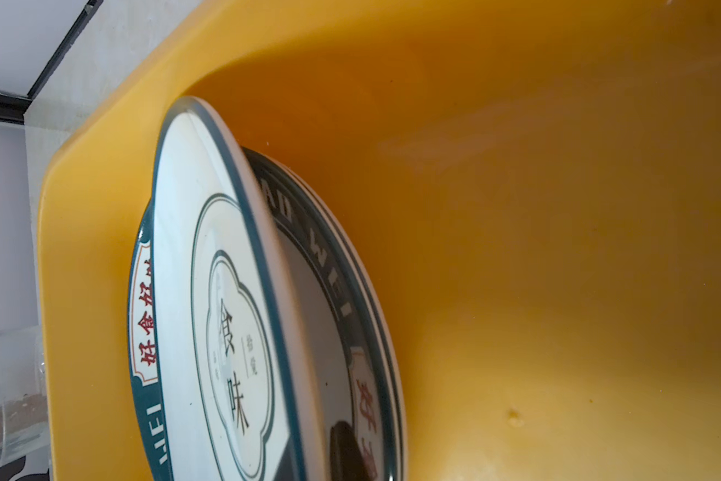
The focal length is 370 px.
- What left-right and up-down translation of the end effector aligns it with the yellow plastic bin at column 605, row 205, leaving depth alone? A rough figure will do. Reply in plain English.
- 8cm to the right and 5cm up should do it.
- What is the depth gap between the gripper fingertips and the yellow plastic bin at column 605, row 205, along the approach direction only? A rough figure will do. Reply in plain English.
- 3cm more.
